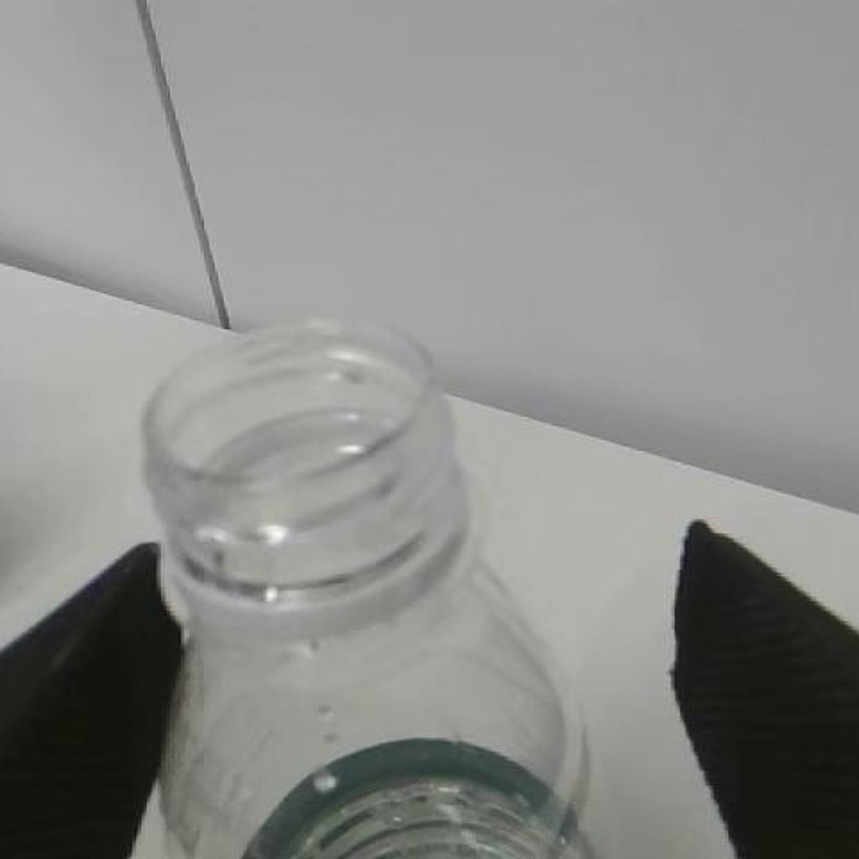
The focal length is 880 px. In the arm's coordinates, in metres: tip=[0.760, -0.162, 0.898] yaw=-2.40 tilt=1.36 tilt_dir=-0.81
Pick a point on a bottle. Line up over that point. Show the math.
Bottle: at (326, 539)
Going straight down, the gripper lands: below the image
Error right in the image ≈ -0.047 m
Error up in the image ≈ 0.150 m
Image right, in the arm's axes = (cos(yaw), sin(yaw)) = (cos(-2.40), sin(-2.40)) = (-0.737, -0.675)
Image up, in the arm's axes = (-sin(yaw), cos(yaw)) = (0.675, -0.737)
Move = error right × image right + error up × image up = -0.047 × (-0.737, -0.675) + 0.150 × (0.675, -0.737) = (0.136, -0.079) m
Goal = tip + move = (0.760, -0.162) + (0.136, -0.079) = (0.896, -0.241) m
Distance to move = √(0.136² + (-0.079)²) = 0.157 m
Already lined up (within 0.02 m)? 0.157 ≥ 0.02, so no
